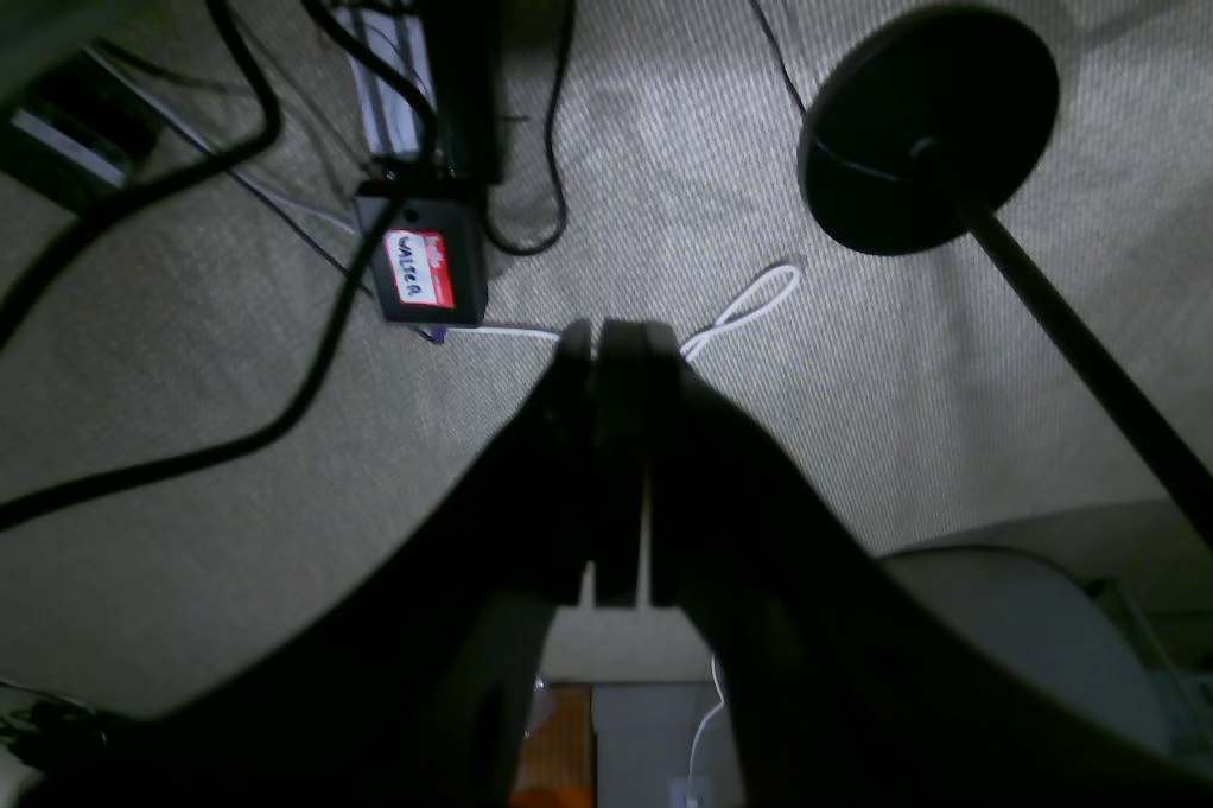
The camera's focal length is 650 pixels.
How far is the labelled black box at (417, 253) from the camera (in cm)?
57.9
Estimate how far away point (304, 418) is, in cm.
82.8
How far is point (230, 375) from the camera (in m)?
0.773
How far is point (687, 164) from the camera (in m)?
0.585
